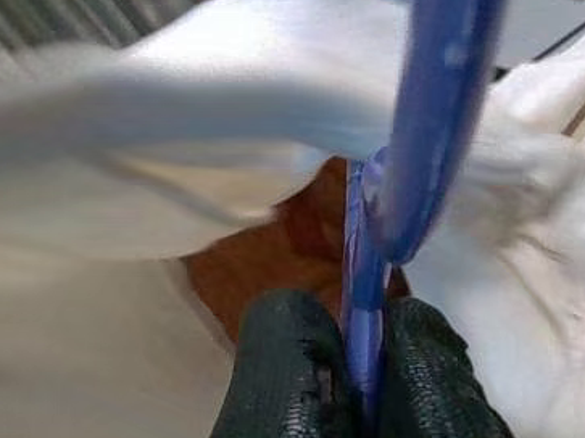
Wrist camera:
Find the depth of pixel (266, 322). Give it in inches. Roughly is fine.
3 inches or so.
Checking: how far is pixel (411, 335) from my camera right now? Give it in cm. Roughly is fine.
The camera is 8 centimeters from pixel (411, 335).
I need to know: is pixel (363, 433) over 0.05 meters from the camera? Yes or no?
yes
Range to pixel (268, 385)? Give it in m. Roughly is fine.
Close to 0.07 meters.
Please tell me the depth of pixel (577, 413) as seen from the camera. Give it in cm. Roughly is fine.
It's about 17 centimeters away.
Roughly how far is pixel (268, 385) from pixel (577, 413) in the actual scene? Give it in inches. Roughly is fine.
Estimated: 5 inches.
